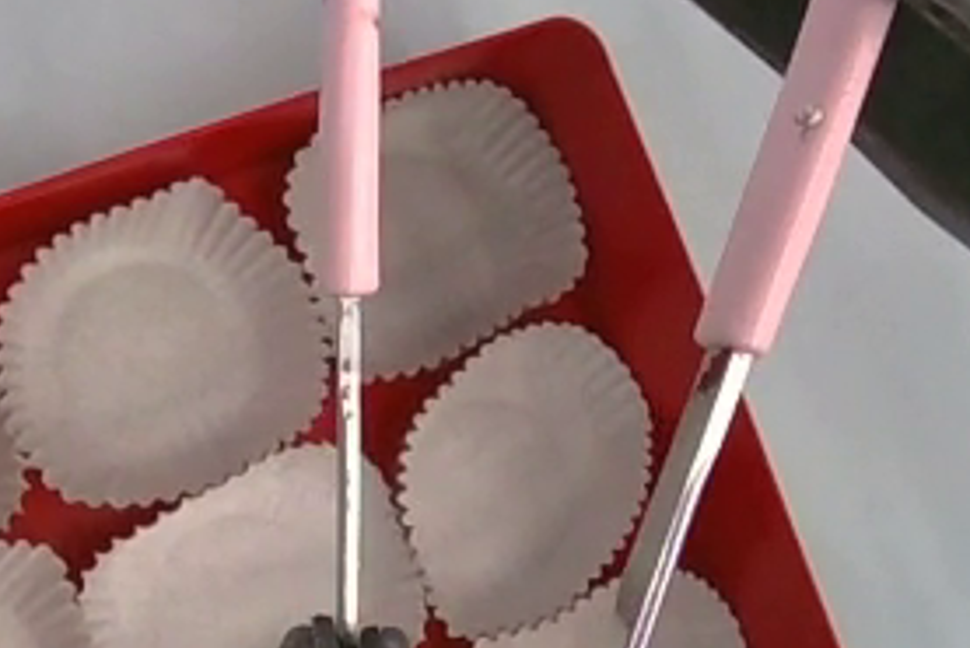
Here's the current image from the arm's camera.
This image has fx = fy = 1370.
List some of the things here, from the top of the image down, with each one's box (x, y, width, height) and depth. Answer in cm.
1. white paper liner: [287, 81, 301, 297]; 36.6 cm
2. white paper liner: [399, 322, 252, 315]; 36.1 cm

